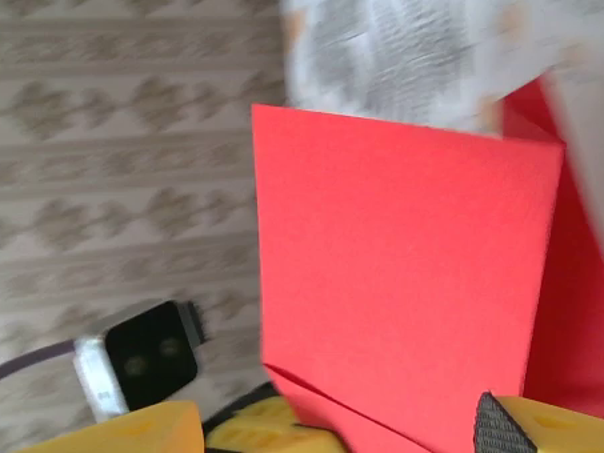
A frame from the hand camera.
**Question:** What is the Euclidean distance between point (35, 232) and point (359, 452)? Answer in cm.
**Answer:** 60.5

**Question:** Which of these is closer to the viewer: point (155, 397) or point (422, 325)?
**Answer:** point (422, 325)

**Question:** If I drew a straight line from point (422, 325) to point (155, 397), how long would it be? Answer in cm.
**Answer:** 14.0

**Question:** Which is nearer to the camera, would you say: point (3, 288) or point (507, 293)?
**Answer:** point (507, 293)

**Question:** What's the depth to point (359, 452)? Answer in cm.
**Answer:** 17.7

